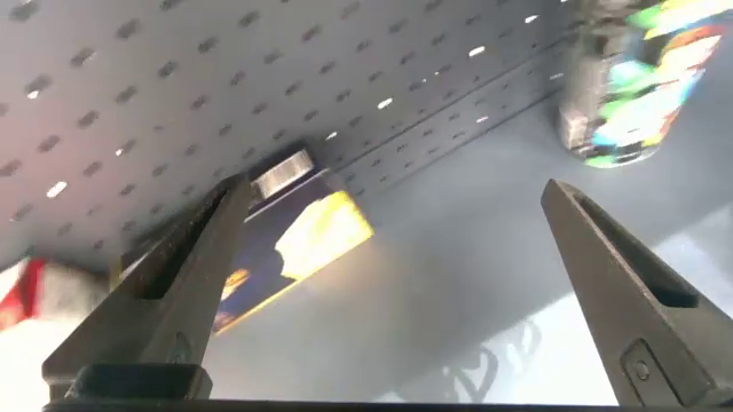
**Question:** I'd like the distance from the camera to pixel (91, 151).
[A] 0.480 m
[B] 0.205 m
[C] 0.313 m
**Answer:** B

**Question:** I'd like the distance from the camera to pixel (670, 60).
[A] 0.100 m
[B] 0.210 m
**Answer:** B

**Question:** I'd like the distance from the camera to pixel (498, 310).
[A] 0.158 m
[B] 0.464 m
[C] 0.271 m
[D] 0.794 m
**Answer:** C

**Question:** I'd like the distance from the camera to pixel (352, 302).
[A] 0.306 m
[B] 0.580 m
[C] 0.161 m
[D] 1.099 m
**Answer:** A

